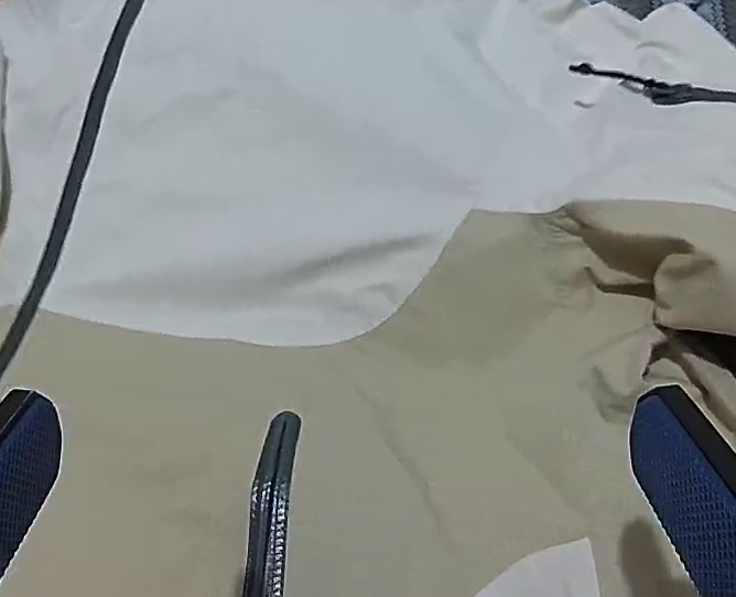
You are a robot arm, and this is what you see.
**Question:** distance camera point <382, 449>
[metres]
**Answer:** 0.199 m or so.

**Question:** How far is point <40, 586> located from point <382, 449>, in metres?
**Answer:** My estimate is 0.120 m.

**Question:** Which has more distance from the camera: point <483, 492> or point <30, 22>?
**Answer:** Probably point <30, 22>.

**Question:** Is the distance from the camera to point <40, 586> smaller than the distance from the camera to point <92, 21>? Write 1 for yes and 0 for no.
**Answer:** 1

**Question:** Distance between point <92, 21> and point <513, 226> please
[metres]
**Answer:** 0.264 m or so.

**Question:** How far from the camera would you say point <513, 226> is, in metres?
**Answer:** Roughly 0.218 m.

